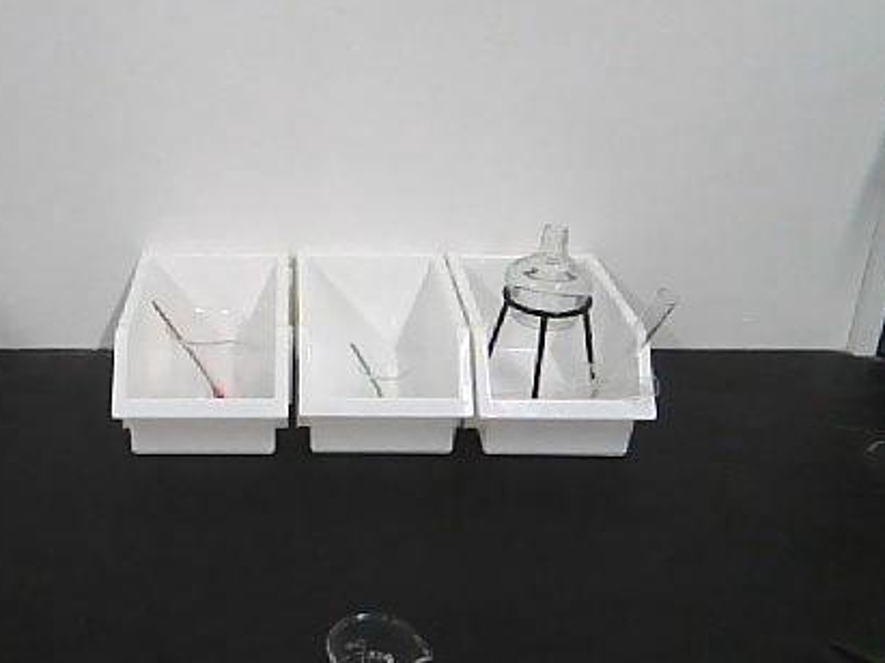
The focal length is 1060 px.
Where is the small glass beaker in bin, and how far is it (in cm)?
(207, 328), 111.7 cm
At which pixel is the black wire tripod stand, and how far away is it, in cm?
(576, 311), 104.7 cm
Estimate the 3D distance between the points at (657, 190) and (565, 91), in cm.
14.7
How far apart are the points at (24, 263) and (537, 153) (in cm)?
53.7
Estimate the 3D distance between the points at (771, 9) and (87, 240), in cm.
71.1
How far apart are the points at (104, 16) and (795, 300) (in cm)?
77.9
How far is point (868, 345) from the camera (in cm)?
112.9
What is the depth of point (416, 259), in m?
1.101
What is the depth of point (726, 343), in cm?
116.1
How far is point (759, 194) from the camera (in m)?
1.094
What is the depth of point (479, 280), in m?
1.096
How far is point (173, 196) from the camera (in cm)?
108.1
